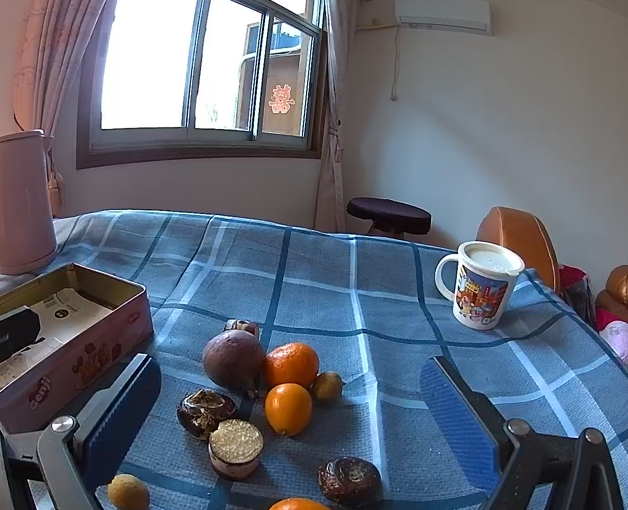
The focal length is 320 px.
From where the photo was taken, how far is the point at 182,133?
1.402m

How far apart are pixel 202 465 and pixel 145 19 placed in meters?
1.645

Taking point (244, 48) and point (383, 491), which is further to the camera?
point (244, 48)

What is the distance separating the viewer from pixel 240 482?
0.518ft

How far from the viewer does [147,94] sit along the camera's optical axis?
1.186 metres

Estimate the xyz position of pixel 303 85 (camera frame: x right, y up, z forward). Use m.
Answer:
(-0.057, 1.291, 2.150)

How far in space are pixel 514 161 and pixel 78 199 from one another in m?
2.646

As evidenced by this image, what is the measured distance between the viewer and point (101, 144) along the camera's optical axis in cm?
103.6

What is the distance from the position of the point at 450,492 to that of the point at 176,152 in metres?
1.530

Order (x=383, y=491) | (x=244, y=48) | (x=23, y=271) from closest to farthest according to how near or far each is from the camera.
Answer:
1. (x=383, y=491)
2. (x=23, y=271)
3. (x=244, y=48)

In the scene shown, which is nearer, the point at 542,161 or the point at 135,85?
the point at 135,85

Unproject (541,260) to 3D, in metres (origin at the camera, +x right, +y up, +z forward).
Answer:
(0.913, -0.011, 1.020)

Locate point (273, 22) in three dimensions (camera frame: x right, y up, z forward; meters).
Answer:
(-0.226, 1.509, 1.612)

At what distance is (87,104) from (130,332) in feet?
3.750

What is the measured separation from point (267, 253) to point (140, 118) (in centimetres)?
122.2

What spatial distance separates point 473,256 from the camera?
1.274ft

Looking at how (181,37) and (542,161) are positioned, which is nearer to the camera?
(181,37)

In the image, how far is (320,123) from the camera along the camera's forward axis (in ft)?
7.571

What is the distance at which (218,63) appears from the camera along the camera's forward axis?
1468mm

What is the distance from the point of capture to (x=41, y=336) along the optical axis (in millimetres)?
231

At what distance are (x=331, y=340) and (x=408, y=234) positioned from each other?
211.0cm

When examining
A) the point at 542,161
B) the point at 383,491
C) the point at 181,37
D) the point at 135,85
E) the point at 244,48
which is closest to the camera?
the point at 383,491

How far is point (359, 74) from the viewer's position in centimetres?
235.9
